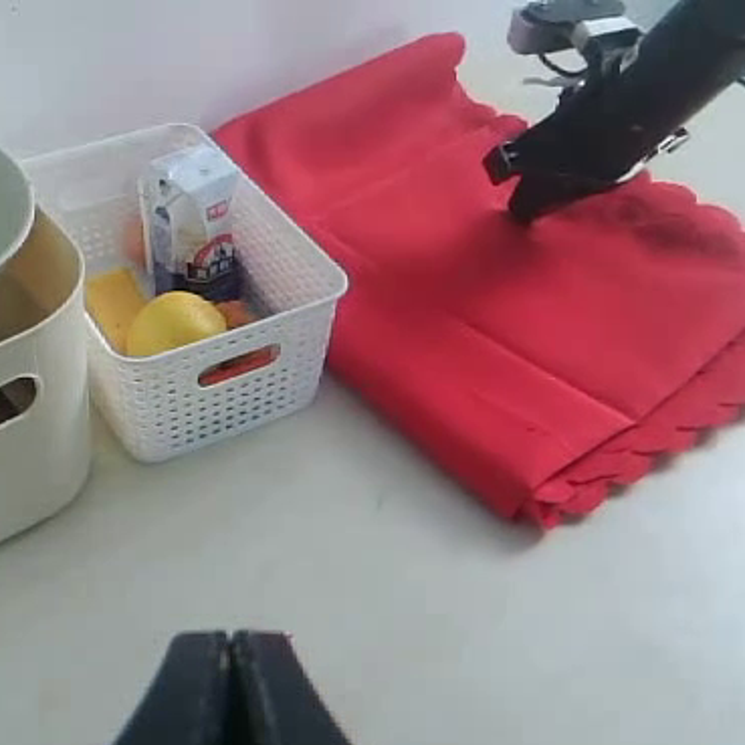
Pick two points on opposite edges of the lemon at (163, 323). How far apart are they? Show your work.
Physical span ≈ 5.4 cm
Endpoints: (128, 335), (215, 306)
Apparent span = √((215 - 128)² + (335 - 306)²) = 92 px
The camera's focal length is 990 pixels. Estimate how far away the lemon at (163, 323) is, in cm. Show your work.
Distance = focal length · physical span / apparent span = 990 · 5.4 / 92 = 58.1 cm
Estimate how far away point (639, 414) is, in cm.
59.3
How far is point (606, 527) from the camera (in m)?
0.544
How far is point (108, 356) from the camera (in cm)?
52.2
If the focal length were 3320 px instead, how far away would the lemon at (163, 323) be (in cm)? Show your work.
Distance = focal length · physical span / apparent span = 3320 · 5.4 / 92 = 194.9 cm
